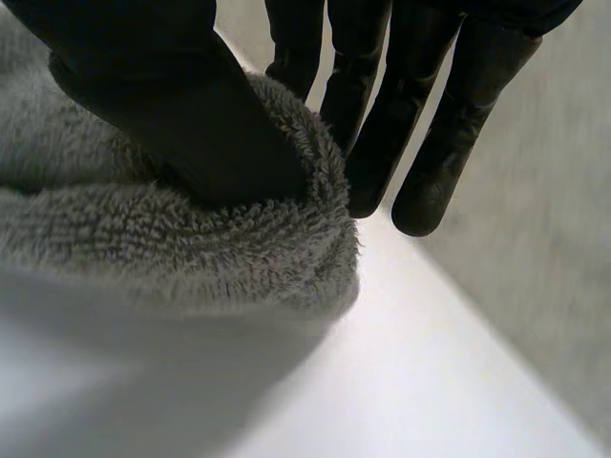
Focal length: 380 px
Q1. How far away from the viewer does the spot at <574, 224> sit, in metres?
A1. 0.525 m

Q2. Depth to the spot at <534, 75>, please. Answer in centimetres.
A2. 53.7 cm

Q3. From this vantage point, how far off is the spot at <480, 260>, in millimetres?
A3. 591 mm

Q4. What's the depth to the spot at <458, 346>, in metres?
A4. 0.474 m

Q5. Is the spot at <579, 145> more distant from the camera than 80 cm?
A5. no

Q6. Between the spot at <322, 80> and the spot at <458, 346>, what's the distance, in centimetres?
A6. 51.7 cm

